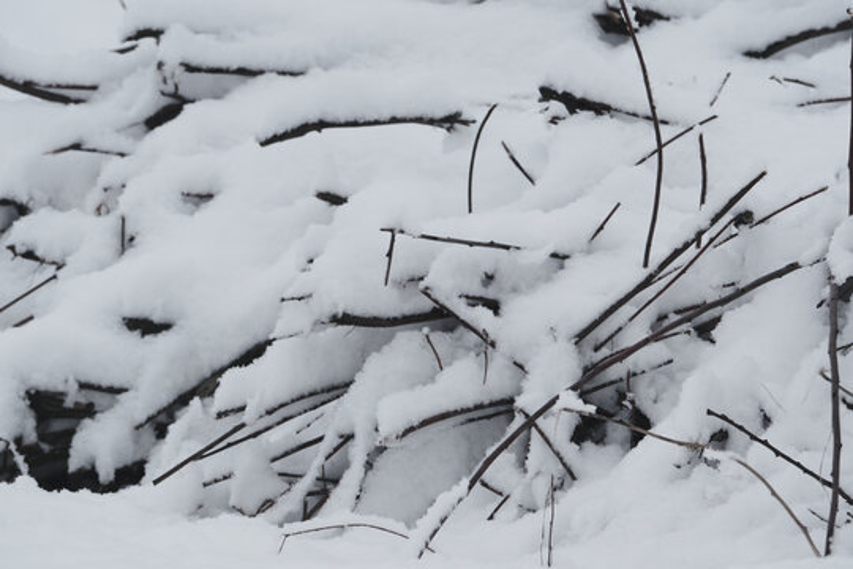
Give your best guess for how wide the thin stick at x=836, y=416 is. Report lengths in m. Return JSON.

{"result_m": 0.01}

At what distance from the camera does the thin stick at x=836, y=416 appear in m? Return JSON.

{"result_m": 1.75}

